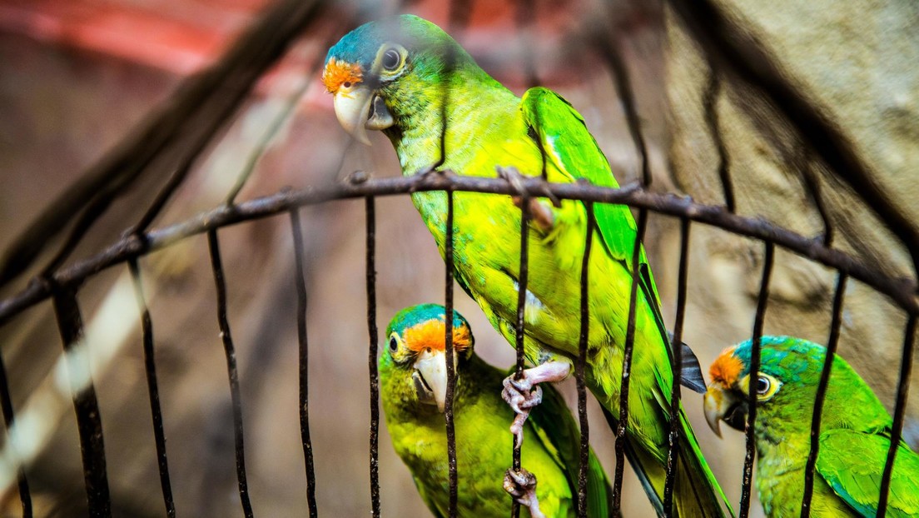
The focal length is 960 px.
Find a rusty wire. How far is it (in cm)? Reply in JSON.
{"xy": [627, 366], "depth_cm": 34.4}
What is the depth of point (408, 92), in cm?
46.5
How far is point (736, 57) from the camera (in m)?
0.322
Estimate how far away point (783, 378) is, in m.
0.485
